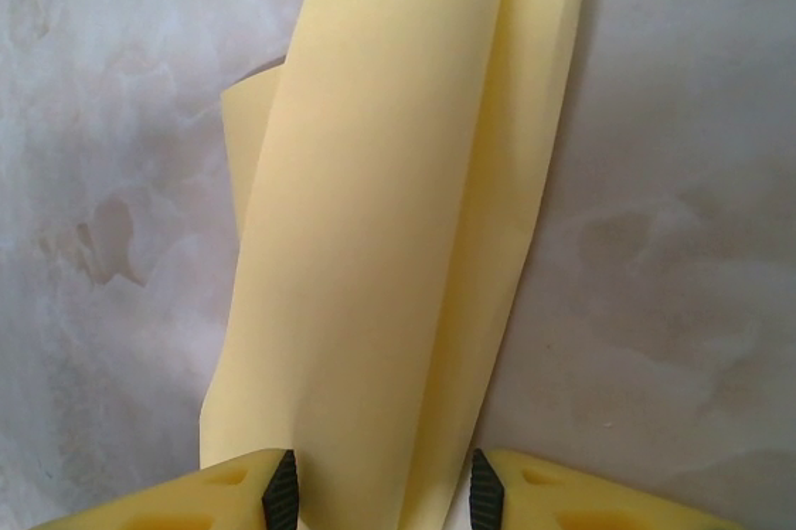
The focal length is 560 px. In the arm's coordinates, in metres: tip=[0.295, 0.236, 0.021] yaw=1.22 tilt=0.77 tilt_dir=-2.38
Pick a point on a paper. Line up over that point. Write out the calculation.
Paper: pixel (374, 286)
Going straight down, the gripper lands at: (400, 467)
Offset right in the image ~ -0.004 m
Offset up in the image ~ 0.032 m
Image right, in the arm's axes = (cos(yaw), sin(yaw)) = (cos(1.22), sin(1.22)) = (0.344, 0.939)
Image up, in the arm's axes = (-sin(yaw), cos(yaw)) = (-0.939, 0.344)
Move = offset right * image right + offset up * image up = -0.004 * (0.344, 0.939) + 0.032 * (-0.939, 0.344) = (-0.031, 0.007) m
New position = tip + move = (0.295, 0.236) + (-0.031, 0.007) = (0.264, 0.243) m
Distance to move = sqrt((-0.031)**2 + 0.007**2) = 0.032 m
Lined up to begin with (within 0.02 m)? 0.032 >= 0.02, so no
